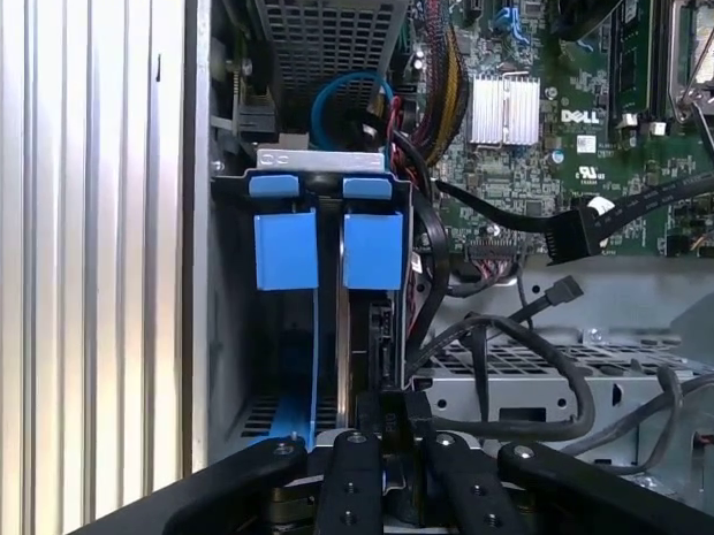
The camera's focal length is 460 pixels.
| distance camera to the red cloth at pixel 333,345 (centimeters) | red cloth not visible |
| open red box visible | false |
| green motherboard pixel | 537,128 |
| lens-to-spot at 191,488 distance (centimeters) | 9.0 |
| Euclidean distance the spot at 195,264 to the spot at 339,132 (centimeters) | 11.7 |
